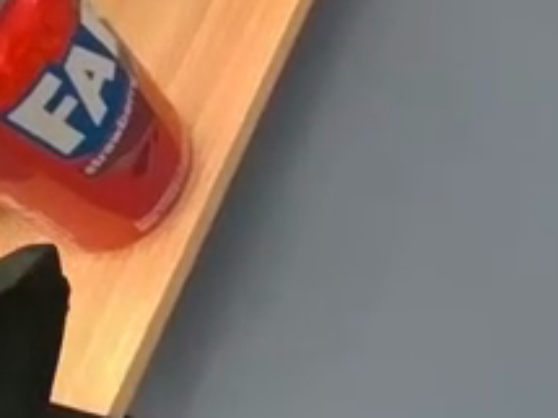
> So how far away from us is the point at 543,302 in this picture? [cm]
30.8 centimetres.
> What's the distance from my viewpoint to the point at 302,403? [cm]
31.7 centimetres.
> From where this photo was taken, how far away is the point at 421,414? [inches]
12.0 inches.
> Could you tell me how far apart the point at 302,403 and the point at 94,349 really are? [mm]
80 millimetres.
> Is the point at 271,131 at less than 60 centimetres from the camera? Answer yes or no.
Yes.
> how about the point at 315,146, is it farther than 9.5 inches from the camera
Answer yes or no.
Yes.
